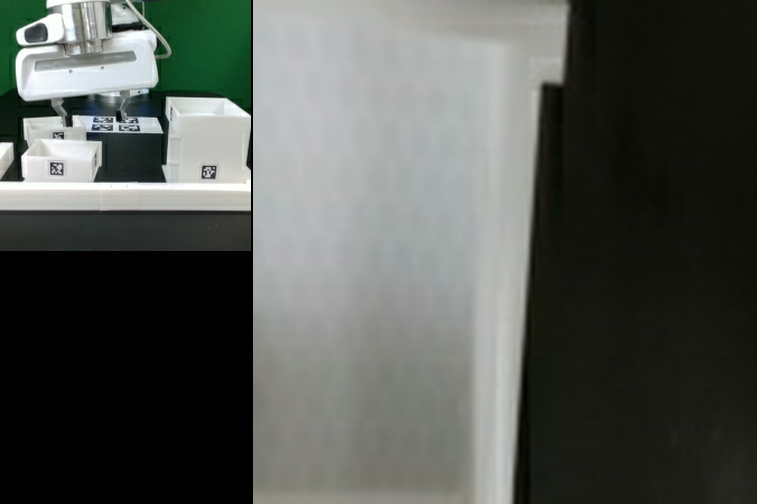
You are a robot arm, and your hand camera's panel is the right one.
[INFO] the spot at column 329, row 411 camera range (centimetres): 16.6
[INFO] range the tray at column 283, row 282 to the spot at column 754, row 138 (centimetres): 11.8
[INFO] the tray at column 283, row 282 depth value (centimetres): 15.7
[INFO] the spot at column 577, row 365 depth from viewpoint (centimetres): 17.2
